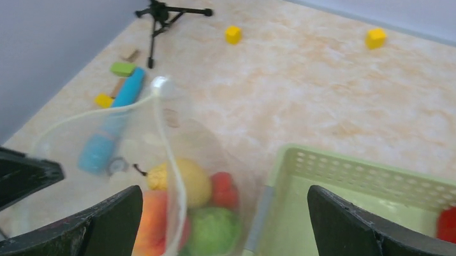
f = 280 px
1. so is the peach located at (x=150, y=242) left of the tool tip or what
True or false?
True.
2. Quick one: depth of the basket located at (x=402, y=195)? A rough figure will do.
Depth: 14 inches.
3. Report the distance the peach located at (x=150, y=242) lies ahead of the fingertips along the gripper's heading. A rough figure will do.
Around 1 inch forward.
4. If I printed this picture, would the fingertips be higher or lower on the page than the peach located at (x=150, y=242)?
In the picture, the fingertips appear higher than the peach located at (x=150, y=242).
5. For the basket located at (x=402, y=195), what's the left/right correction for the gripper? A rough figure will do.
Probably 9 inches to the right.
